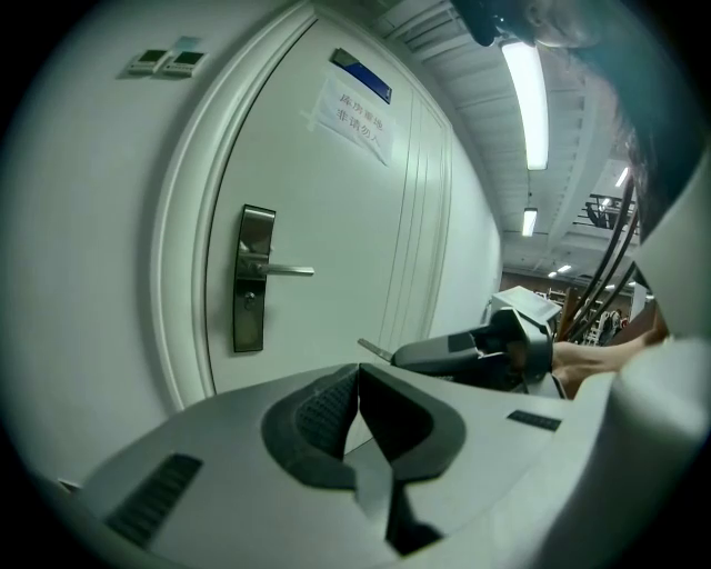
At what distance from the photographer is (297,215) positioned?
0.377m

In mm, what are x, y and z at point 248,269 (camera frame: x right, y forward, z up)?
(-233, 325, 32)

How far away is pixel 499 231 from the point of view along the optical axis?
2452 millimetres

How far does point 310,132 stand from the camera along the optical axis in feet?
1.122

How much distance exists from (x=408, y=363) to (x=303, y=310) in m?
0.351

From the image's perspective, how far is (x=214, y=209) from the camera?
26.5cm

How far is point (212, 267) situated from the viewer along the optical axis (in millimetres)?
284

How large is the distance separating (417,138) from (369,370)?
928 mm

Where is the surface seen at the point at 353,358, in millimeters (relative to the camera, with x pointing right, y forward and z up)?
(-9, 590, -276)

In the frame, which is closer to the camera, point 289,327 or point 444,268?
point 289,327

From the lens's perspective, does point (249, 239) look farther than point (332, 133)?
No

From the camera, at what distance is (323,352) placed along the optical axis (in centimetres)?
50.1

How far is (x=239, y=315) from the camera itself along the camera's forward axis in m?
0.328

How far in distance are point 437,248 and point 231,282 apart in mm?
898

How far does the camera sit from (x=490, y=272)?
216.7 cm

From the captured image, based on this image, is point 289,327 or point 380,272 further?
point 380,272

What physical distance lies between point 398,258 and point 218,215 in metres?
0.585

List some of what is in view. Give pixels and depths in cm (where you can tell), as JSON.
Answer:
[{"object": "lock plate", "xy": [253, 277], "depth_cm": 33.6}, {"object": "key", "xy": [374, 350]}, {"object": "paper notice", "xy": [356, 112]}]
